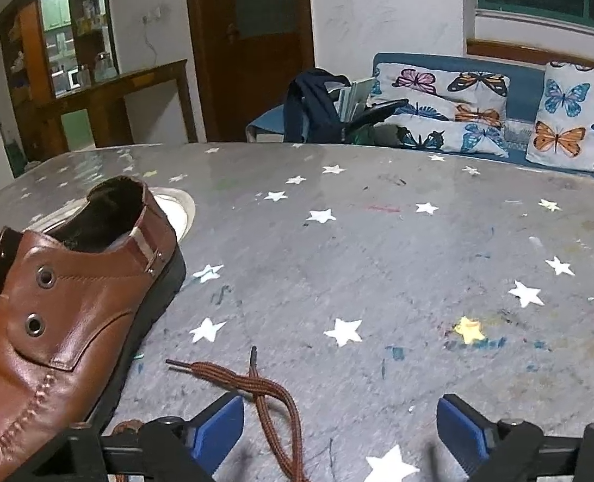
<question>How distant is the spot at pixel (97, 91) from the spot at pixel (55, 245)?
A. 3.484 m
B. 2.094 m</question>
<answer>B</answer>
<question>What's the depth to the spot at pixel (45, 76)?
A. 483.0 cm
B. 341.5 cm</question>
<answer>B</answer>
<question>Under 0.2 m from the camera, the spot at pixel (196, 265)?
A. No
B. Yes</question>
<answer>A</answer>
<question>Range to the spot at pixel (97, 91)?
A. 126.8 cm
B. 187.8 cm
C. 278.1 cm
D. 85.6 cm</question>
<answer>B</answer>
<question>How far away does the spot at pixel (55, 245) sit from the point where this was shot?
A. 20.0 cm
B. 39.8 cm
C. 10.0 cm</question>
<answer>A</answer>
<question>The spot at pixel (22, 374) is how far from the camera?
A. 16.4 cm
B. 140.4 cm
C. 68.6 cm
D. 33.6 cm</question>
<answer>A</answer>
